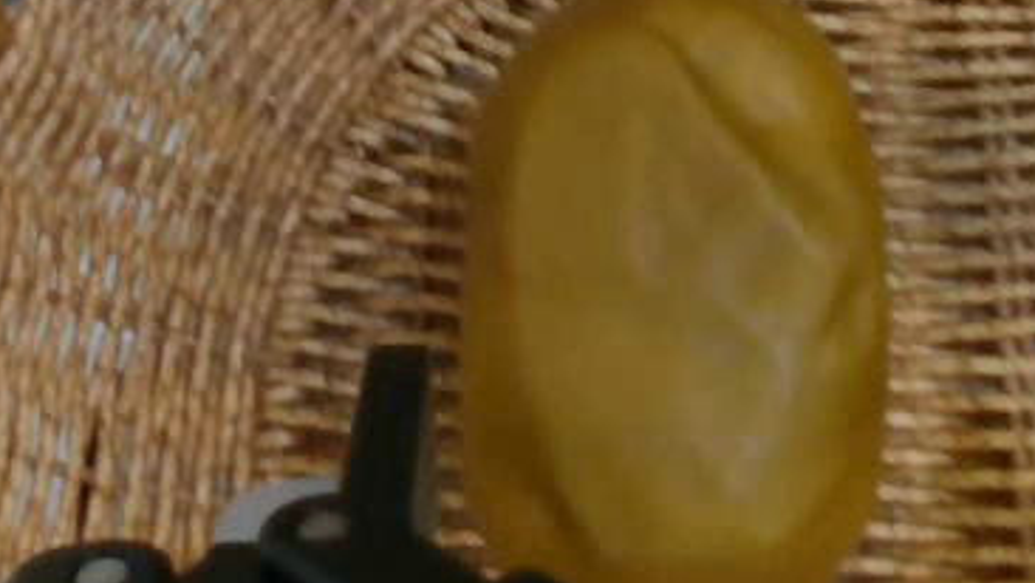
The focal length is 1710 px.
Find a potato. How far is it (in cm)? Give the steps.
Location: (671, 295)
Edge pixels: (465, 309), (886, 309)
Span in the image = 886 − 465 = 421 px
True span ≈ 4.9 cm
Distance = focal length × true span ÷ span in the image = 1710 × 4.9 ÷ 421 = 19.9 cm
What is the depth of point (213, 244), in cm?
25.4
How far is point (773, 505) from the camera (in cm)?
19.1
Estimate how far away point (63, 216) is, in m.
0.239
